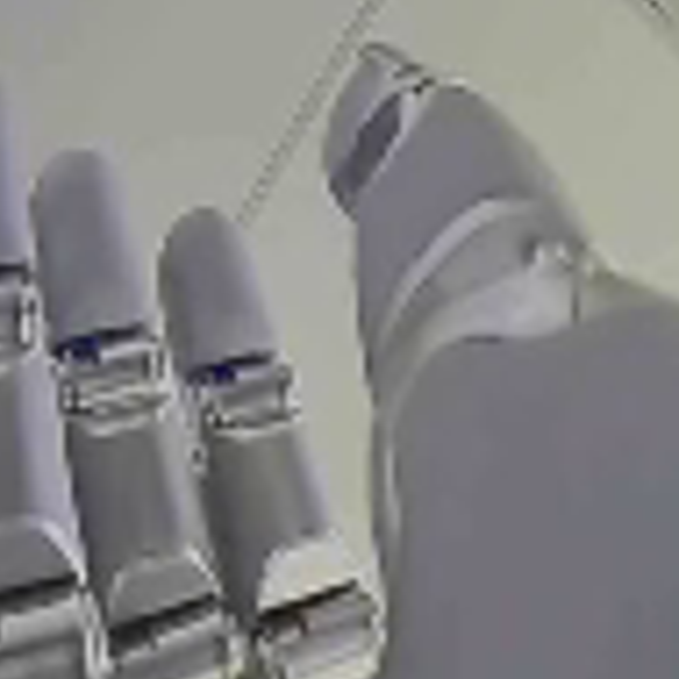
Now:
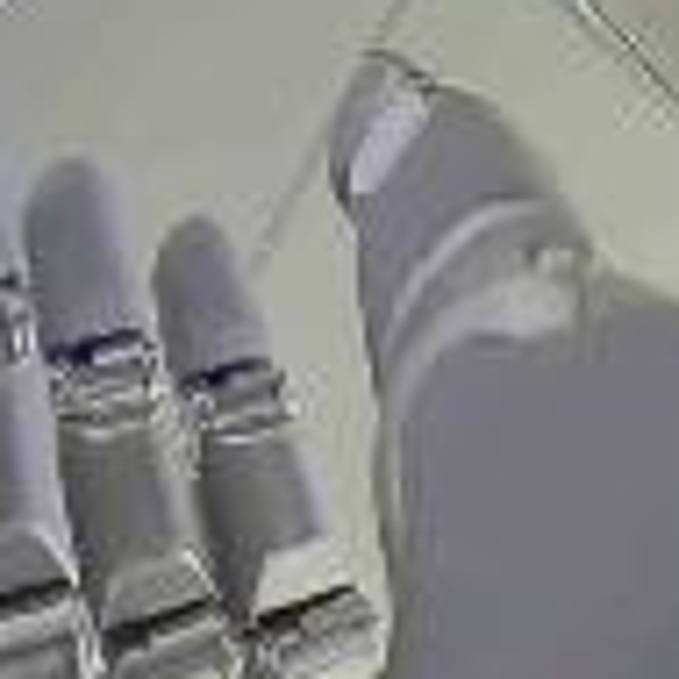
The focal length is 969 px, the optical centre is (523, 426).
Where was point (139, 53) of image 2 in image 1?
out of view
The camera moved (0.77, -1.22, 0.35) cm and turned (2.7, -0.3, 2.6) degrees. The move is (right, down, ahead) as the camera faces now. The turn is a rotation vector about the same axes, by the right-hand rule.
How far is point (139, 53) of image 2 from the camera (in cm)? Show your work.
Match in image 1: out of view, so can't triangulate
Depth ≈ 123.6 cm
